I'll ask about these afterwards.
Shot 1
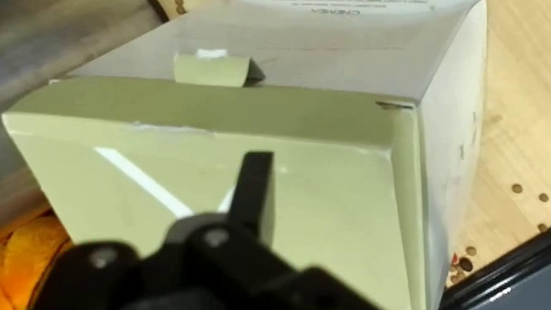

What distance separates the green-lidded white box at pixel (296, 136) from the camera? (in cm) 20.0 cm.
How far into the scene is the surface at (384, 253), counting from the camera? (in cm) 22.2 cm.
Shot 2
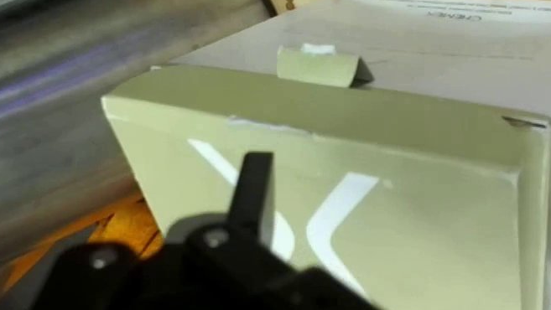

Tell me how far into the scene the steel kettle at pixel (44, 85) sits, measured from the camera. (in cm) 31.0 cm.
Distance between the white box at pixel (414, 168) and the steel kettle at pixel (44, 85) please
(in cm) 20.7 cm.
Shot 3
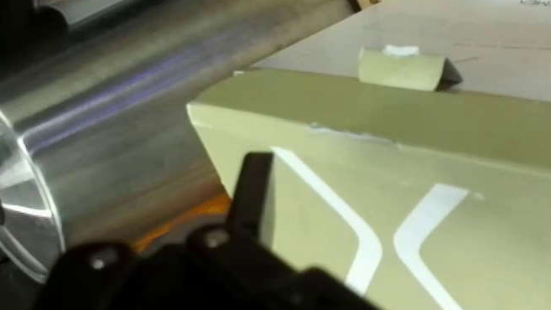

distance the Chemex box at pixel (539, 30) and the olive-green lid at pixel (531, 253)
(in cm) 10.7 cm.
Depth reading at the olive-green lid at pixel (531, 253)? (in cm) 16.9 cm.
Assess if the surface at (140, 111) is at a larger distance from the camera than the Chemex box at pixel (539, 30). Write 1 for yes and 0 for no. 1
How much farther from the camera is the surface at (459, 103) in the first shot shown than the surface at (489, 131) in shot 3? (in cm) 10.5 cm.
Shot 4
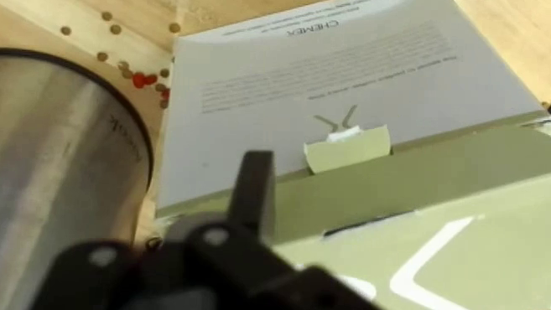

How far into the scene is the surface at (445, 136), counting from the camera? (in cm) 23.3 cm.
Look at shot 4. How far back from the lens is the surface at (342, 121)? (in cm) 25.8 cm.
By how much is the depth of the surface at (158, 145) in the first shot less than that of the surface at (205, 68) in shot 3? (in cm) 11.1 cm.
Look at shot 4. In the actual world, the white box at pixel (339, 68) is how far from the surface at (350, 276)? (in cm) 10.3 cm.
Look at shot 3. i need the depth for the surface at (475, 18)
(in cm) 26.7 cm.
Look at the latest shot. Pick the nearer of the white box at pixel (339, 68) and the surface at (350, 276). The surface at (350, 276).
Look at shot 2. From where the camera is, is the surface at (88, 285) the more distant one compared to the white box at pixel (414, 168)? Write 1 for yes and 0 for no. 0
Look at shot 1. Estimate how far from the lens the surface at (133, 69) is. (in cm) 26.7 cm.
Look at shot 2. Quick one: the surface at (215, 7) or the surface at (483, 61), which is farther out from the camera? The surface at (215, 7).
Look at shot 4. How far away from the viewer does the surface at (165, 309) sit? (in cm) 11.4 cm.
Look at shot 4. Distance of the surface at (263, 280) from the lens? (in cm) 10.0 cm.
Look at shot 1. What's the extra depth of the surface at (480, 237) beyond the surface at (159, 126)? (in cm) 17.3 cm.
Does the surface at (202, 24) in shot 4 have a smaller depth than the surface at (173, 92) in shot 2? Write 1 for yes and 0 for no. 0
